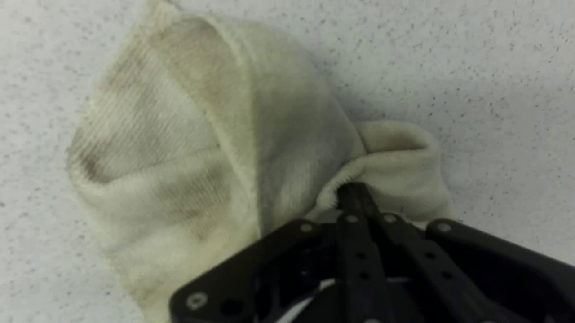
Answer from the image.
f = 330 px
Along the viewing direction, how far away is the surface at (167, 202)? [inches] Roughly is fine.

6

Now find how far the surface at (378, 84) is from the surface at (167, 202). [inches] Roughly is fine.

5

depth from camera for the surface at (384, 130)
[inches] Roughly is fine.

7

